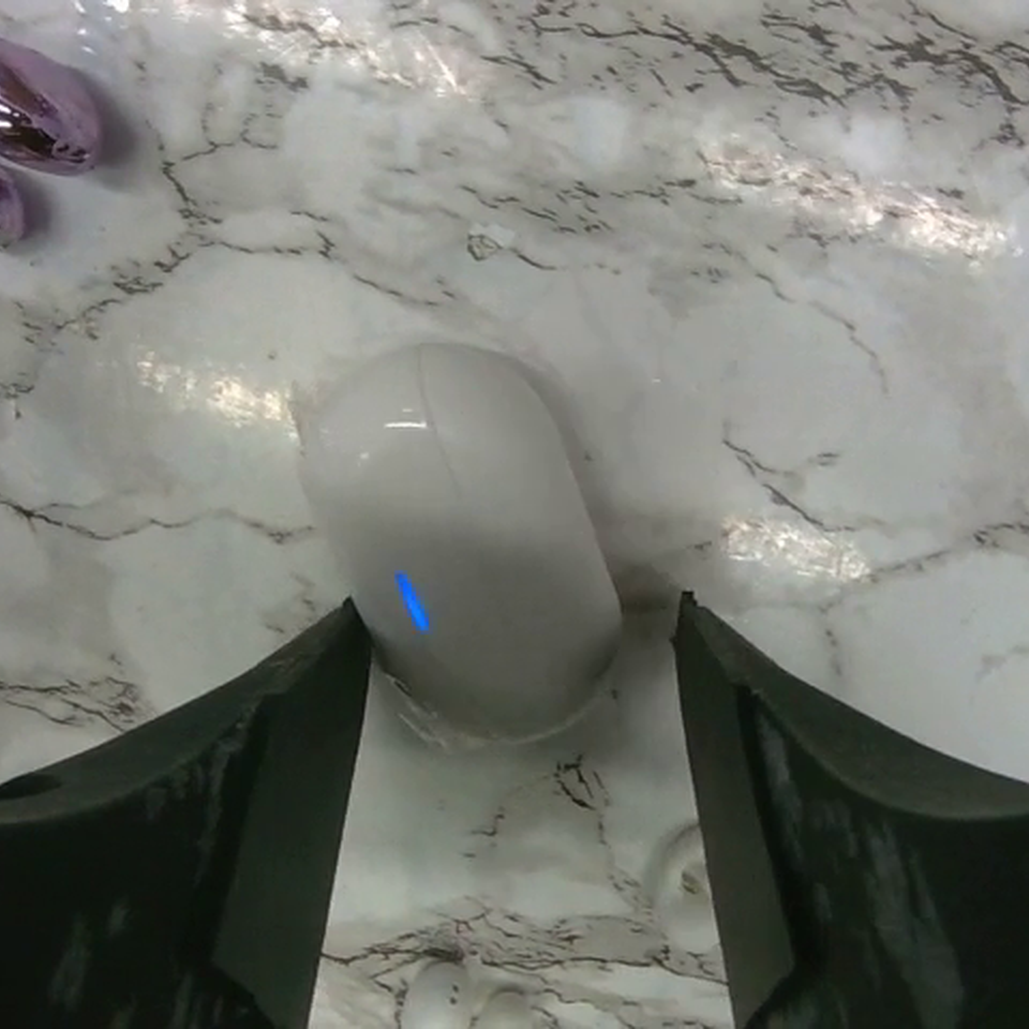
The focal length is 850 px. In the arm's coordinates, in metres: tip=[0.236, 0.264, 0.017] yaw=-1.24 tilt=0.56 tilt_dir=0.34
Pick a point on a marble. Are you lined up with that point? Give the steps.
Marble: pixel (860, 279)
Spot straight below the gripper: (520, 630)
Error right in the image ≈ 0.055 m
Error up in the image ≈ 0.059 m
Image right, in the arm's axes = (cos(yaw), sin(yaw)) = (cos(-1.24), sin(-1.24)) = (0.325, -0.946)
Image up, in the arm's axes = (-sin(yaw), cos(yaw)) = (0.946, 0.325)
Move = error right × image right + error up × image up = 0.055 × (0.325, -0.946) + 0.059 × (0.946, 0.325) = (0.074, -0.033) m
Goal = tip + move = (0.236, 0.264) + (0.074, -0.033) = (0.310, 0.231) m
Distance to move = √(0.074² + (-0.033)²) = 0.081 m
Lined up (within 0.02 m)? 0.081 ≥ 0.02, so no
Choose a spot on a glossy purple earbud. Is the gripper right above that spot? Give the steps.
Glossy purple earbud: pixel (18, 101)
Spot straight below the gripper: (520, 630)
Error right in the image ≈ -0.063 m
Error up in the image ≈ 0.084 m
Image right, in the arm's axes = (cos(yaw), sin(yaw)) = (cos(-1.24), sin(-1.24)) = (0.325, -0.946)
Image up, in the arm's axes = (-sin(yaw), cos(yaw)) = (0.946, 0.325)
Move = error right × image right + error up × image up = -0.063 × (0.325, -0.946) + 0.084 × (0.946, 0.325) = (0.059, 0.087) m
Goal = tip + move = (0.236, 0.264) + (0.059, 0.087) = (0.295, 0.351) m
Distance to move = √(0.059² + 0.087²) = 0.105 m
Lined up (within 0.02 m)? 0.105 ≥ 0.02, so no
